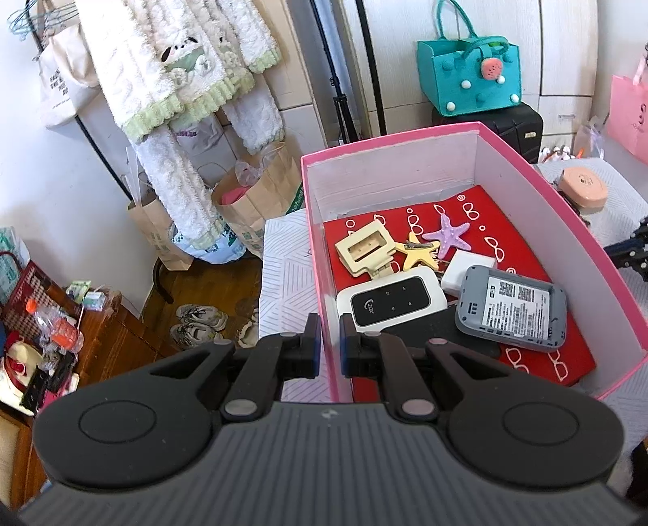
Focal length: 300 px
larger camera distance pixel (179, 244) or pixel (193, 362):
Pixel (179, 244)
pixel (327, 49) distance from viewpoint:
991 millimeters
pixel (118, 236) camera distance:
1023 millimeters
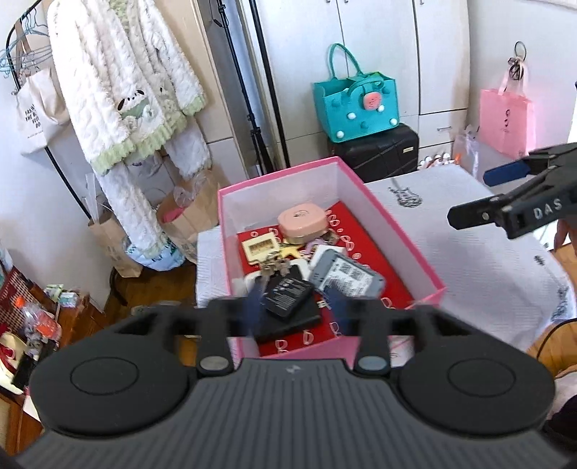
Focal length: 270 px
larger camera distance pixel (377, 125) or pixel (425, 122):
Pixel (425, 122)
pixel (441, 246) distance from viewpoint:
395 millimeters
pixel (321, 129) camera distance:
1110 millimeters
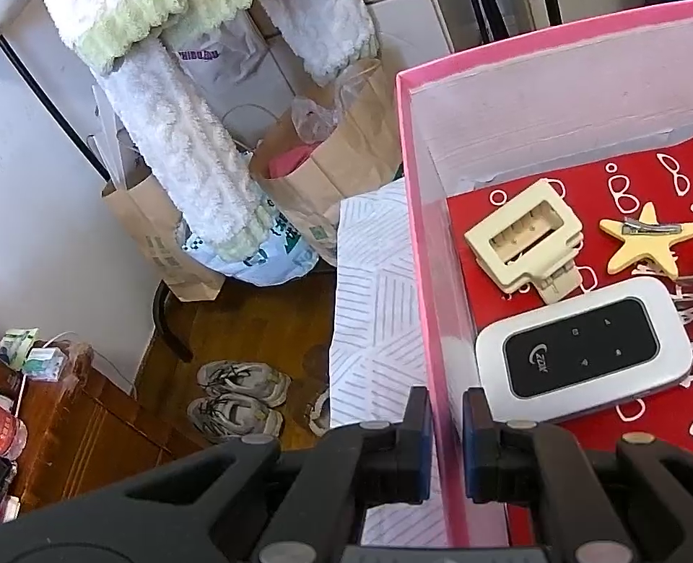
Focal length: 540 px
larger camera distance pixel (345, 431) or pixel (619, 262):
Pixel (619, 262)
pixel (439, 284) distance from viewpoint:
193 millimeters
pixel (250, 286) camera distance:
1423 millimeters
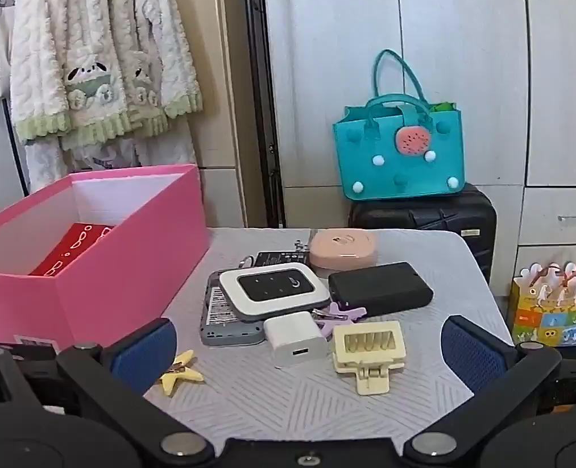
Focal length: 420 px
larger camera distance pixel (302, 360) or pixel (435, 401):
Pixel (302, 360)
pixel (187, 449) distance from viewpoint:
56 millimeters
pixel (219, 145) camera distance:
1339 millimeters
